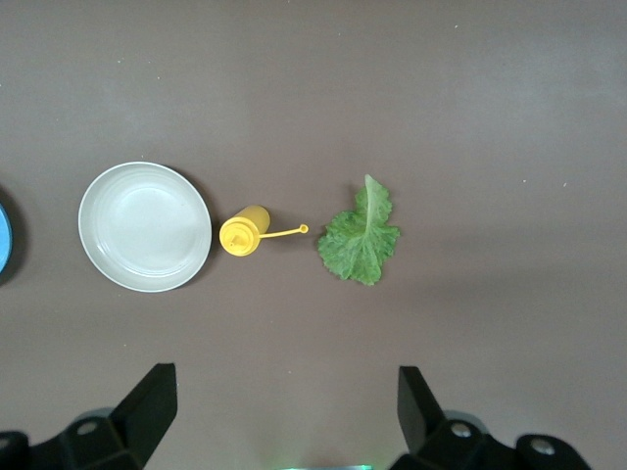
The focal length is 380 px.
Operator: To bring the green lettuce leaf into the middle of the view after focusing on the yellow squeeze bottle at column 242, row 232, should I tell the operator to pan left or right?
Robot: Right
Operator: Would at least one of these be false in the camera view: 'the green lettuce leaf is left of the gripper', 'the gripper is right of the green lettuce leaf'?
Robot: Yes
